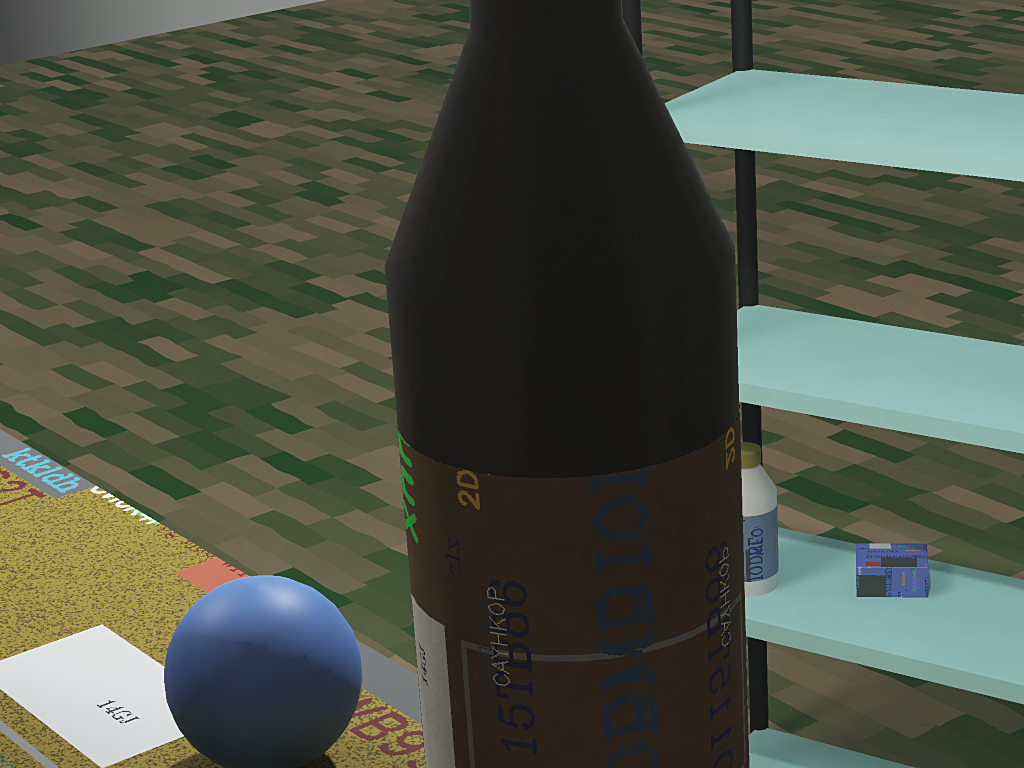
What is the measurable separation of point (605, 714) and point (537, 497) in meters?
0.053

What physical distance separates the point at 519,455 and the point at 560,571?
0.027 metres

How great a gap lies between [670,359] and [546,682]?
0.076 meters

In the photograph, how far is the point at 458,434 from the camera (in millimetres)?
489

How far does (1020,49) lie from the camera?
514.7 centimetres

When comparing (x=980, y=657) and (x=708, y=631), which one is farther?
(x=980, y=657)

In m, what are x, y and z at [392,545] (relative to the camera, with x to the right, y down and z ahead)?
(-0.147, 0.199, 2.882)

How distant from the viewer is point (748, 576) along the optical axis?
2.133 meters

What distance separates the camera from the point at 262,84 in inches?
207.38

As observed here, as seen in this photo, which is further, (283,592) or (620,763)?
(283,592)

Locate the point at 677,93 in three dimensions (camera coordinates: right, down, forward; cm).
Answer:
(35.1, -61.6, 495.8)

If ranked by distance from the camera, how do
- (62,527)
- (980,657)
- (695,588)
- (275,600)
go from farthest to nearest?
1. (980,657)
2. (62,527)
3. (275,600)
4. (695,588)

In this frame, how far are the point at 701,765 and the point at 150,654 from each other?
282mm

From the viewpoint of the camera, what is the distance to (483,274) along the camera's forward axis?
47.5cm

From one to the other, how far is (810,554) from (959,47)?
3199mm

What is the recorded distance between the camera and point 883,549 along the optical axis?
7.041 ft

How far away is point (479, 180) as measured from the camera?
0.477 metres

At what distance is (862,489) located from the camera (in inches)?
116.41

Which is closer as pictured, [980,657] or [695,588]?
[695,588]

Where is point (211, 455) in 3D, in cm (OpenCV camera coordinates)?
(-41.1, 9.8, 319.6)

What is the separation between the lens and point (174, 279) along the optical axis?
3.949m

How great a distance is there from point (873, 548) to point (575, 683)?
1682 mm

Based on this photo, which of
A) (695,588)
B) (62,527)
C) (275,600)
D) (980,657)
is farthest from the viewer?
(980,657)
